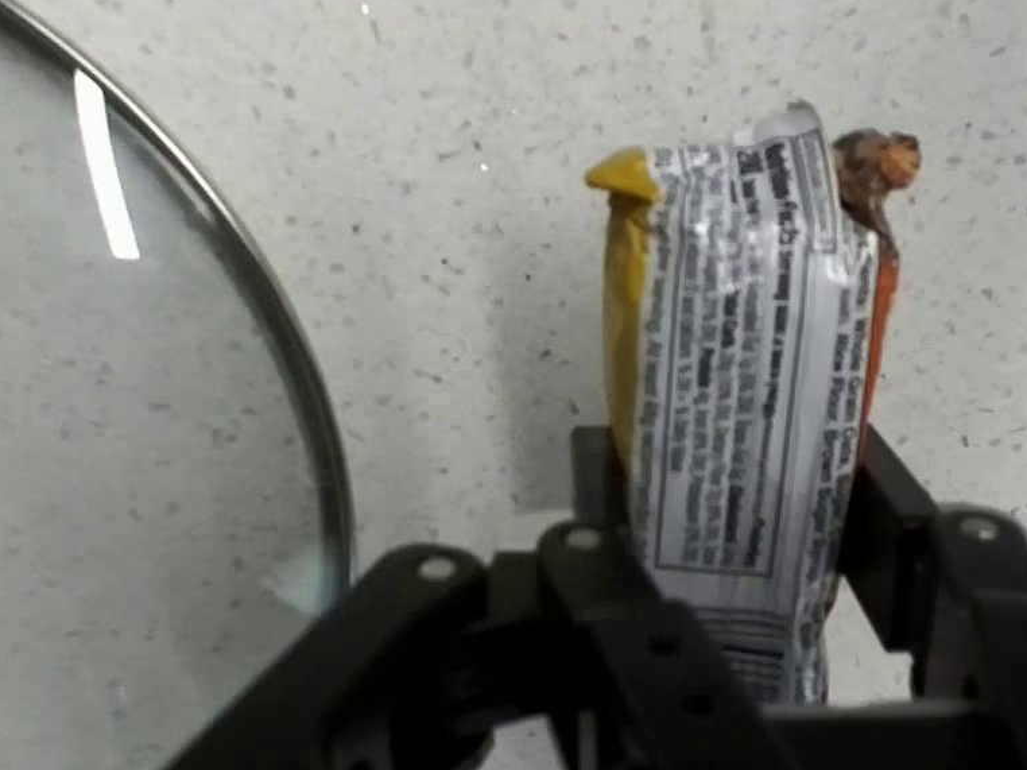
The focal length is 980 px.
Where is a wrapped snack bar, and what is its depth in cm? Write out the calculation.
Pixel: (752, 327)
Opposite edges: (609, 421), (870, 397)
Span in pixels = √((870 − 609)² + (421 − 397)²) = 262 px
Physical span ≈ 3.9 cm
Depth = focal length × physical span ÷ span in pixels = 980 × 3.9 ÷ 262 = 14.6 cm
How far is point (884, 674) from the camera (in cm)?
26.3
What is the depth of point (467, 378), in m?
0.234
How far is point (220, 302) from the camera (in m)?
0.226
